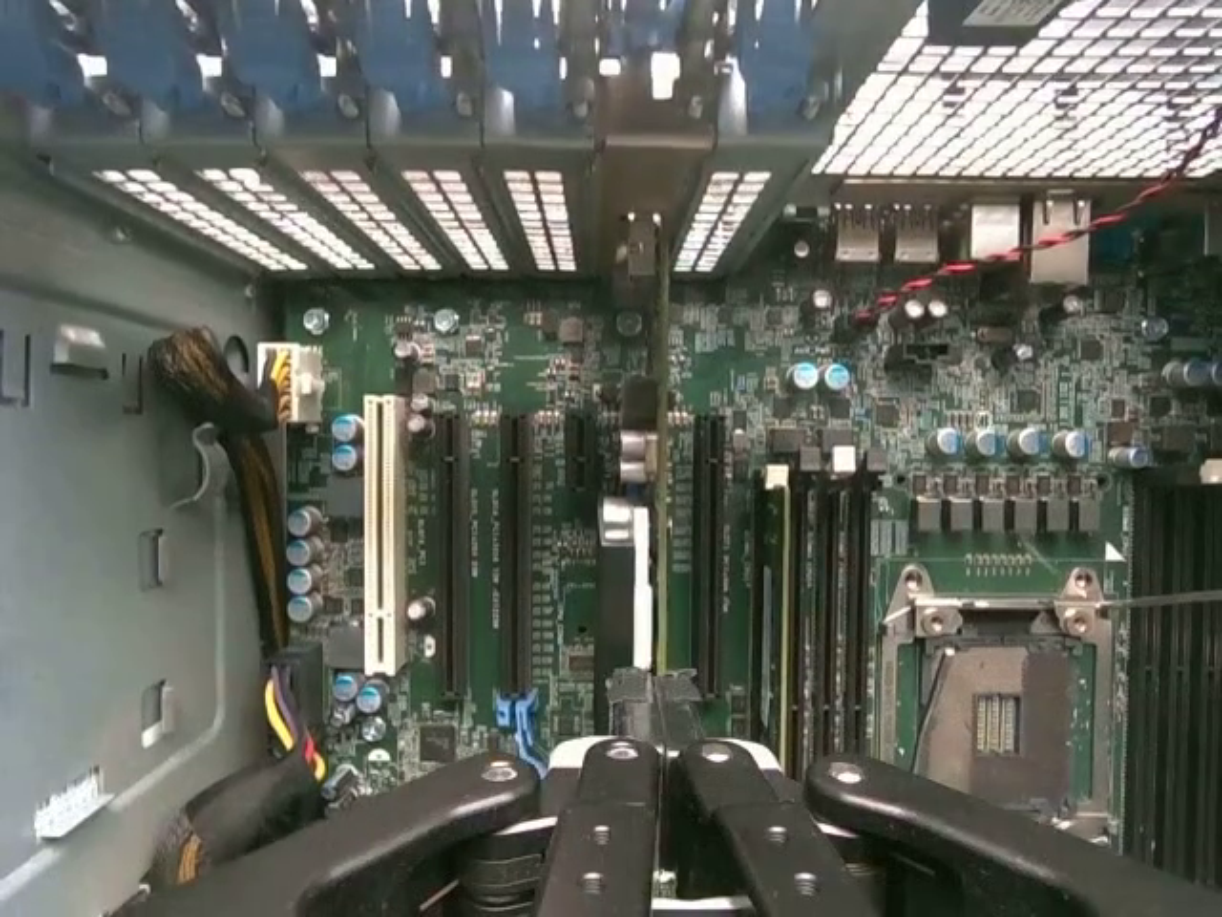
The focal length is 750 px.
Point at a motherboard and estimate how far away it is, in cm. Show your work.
Pixel: (898, 482)
Edges: (292, 514), (1131, 554)
Size in the image = sqrt((1131 - 292)**2 + (554 - 514)**2) = 840 px
True size ~ 27.1 cm
Distance from the camera = focal length * true size / size in the image = 750 * 27.1 / 840 = 24.2 cm
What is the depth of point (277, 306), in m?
0.24
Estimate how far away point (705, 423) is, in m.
0.24
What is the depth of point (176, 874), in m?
0.17
